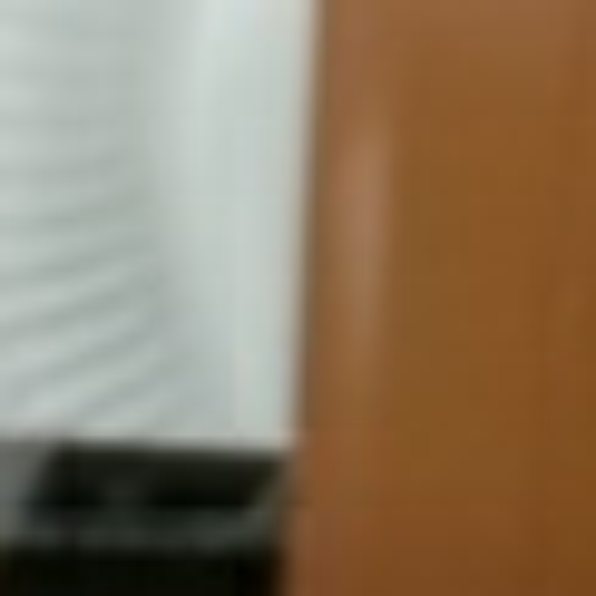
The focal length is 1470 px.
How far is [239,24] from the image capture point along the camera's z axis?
0.847 ft

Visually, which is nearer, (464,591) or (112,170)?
(464,591)

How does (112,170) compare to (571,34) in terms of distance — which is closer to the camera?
(571,34)

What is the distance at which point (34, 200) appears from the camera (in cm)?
25.8

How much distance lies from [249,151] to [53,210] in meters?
0.035

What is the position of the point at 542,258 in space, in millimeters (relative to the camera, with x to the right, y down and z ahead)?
(7, -1, 40)

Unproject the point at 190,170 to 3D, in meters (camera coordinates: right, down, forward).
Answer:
(-0.019, -0.022, 0.264)

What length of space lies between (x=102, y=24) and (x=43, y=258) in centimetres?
4.1

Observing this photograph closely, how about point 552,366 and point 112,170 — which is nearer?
point 552,366

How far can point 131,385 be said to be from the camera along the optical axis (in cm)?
26.2

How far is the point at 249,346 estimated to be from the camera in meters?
0.266

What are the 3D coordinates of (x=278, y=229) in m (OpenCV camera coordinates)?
(-0.003, -0.012, 0.263)

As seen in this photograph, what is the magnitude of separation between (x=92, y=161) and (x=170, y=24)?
27mm

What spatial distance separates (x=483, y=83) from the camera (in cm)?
4.0

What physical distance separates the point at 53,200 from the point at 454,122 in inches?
8.80

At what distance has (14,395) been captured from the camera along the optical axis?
259 mm

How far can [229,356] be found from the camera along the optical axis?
10.50 inches

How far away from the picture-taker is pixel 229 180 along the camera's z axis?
26.4cm

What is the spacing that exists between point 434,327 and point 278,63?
222mm

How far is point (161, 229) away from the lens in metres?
0.265
